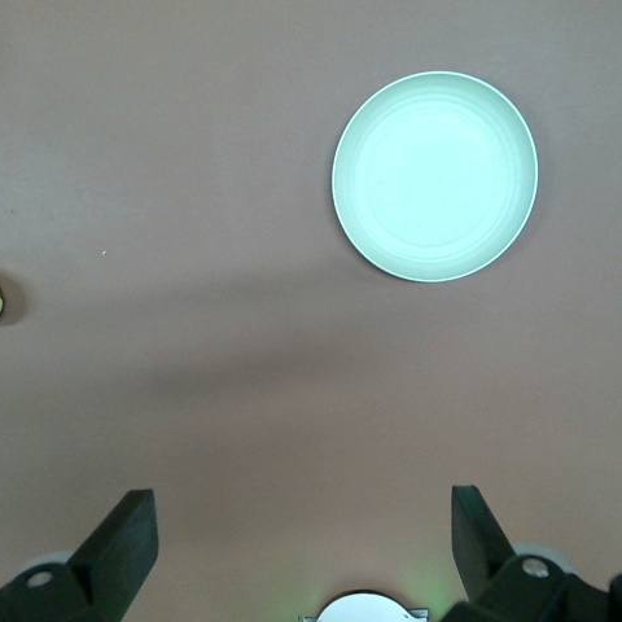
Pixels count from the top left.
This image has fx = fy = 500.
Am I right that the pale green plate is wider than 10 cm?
Yes.
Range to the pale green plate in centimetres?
56.7 cm.
